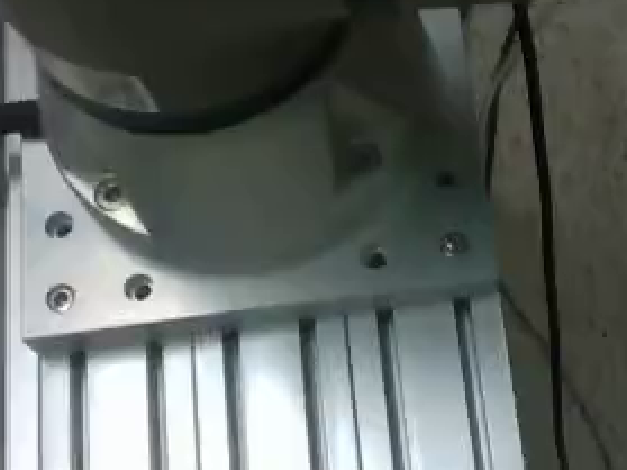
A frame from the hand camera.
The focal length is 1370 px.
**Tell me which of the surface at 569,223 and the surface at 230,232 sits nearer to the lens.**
the surface at 230,232

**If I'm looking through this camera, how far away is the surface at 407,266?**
about 19.9 in

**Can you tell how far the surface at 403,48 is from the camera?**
about 18.9 in

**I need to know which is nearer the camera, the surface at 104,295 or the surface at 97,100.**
the surface at 97,100

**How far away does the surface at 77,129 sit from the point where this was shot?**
about 19.1 in

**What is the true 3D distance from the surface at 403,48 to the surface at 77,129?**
about 4.6 in

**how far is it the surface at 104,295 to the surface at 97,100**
about 3.9 in

